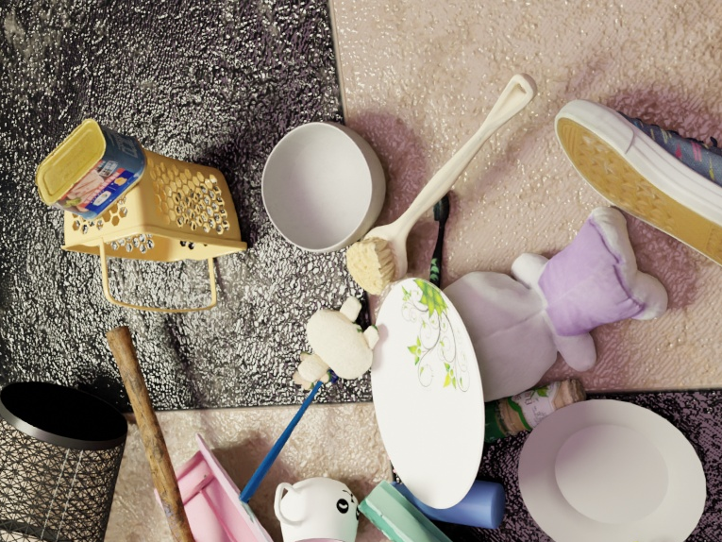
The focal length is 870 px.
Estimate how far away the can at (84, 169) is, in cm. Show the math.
Edges: (52, 206), (125, 135)
True size parallel to the image plane ≈ 10.1 cm
Size in the image = √((125 - 52)² + (206 - 135)²) = 102 px
Depth = focal length · true size / size in the image = 870 · 10.1 / 102 = 86.1 cm
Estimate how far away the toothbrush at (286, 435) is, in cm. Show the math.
Edges: (333, 372), (240, 500)
True size parallel to the image plane ≈ 17.7 cm
Size in the image = √((333 - 240)² + (500 - 372)²) = 158 px
Depth = focal length · true size / size in the image = 870 · 17.7 / 158 = 97.5 cm
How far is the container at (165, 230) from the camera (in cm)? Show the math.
Edges: (62, 246), (247, 246)
True size parallel to the image plane ≈ 20.7 cm
Size in the image = 247 - 62 = 185 px
Depth = focal length · true size / size in the image = 870 · 20.7 / 185 = 97.3 cm
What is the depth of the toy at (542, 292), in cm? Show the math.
Edges: (482, 380), (665, 287)
True size parallel to the image plane ≈ 19.6 cm
Size in the image = √((665 - 482)² + (380 - 287)²) = 205 px
Depth = focal length · true size / size in the image = 870 · 19.6 / 205 = 83.2 cm
